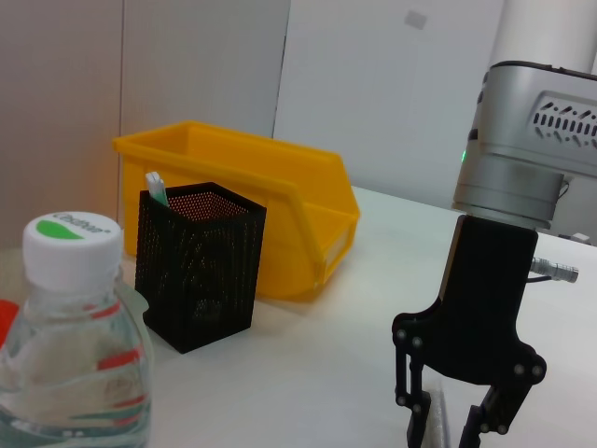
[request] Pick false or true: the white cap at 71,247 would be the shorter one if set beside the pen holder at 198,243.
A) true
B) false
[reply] A)
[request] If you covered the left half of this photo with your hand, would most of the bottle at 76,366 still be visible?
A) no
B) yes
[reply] A)
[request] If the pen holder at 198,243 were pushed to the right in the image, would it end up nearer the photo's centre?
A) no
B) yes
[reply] B)
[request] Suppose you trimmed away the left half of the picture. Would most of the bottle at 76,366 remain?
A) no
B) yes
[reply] A)
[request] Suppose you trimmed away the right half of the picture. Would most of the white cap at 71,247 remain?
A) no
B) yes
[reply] B)
